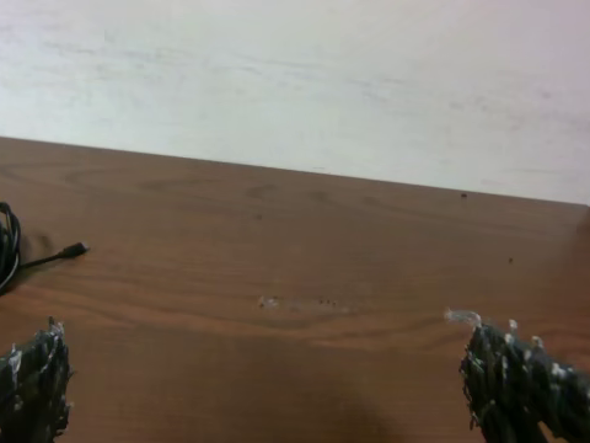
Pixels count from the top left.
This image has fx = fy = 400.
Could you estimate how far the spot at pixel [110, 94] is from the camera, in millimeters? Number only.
530

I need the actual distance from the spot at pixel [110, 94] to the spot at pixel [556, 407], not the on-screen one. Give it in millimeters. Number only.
588

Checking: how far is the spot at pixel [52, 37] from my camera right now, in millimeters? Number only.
489

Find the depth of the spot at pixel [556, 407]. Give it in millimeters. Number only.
67

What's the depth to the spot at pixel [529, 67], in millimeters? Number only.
569

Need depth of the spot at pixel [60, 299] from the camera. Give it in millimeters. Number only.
310

